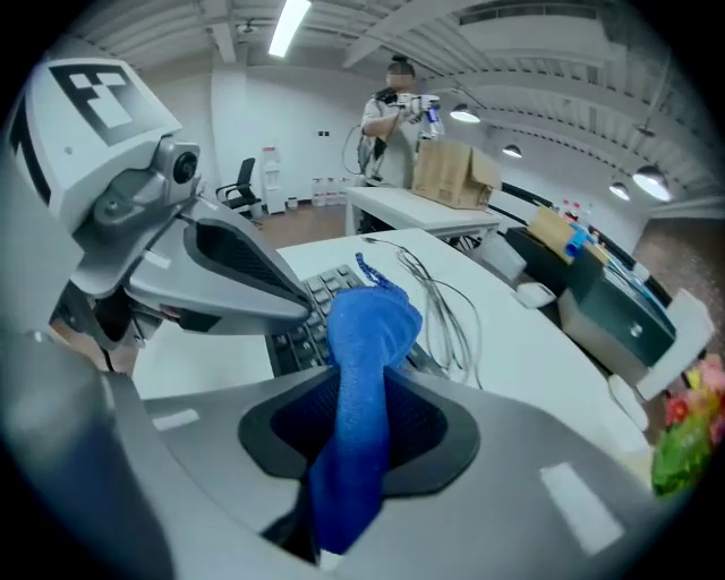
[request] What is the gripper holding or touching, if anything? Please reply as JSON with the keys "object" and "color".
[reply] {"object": "soft, cloth-like item", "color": "blue"}
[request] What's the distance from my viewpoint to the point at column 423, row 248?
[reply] About 0.36 meters
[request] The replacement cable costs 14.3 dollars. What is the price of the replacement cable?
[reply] The replacement cable costs 14.3 dollars.
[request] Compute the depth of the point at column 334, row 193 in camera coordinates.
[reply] About 3.21 meters
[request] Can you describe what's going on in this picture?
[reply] A fisheye view from a robot gripper shows a blue item in front of a keyboard and a cable on a white table, with a person standing behind another table that has a cardboard box on it.
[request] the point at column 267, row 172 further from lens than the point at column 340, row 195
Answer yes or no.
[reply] No
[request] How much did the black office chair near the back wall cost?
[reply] I can't tell the chair's price from the photo.
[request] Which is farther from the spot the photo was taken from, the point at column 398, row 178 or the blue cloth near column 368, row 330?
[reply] The point at column 398, row 178
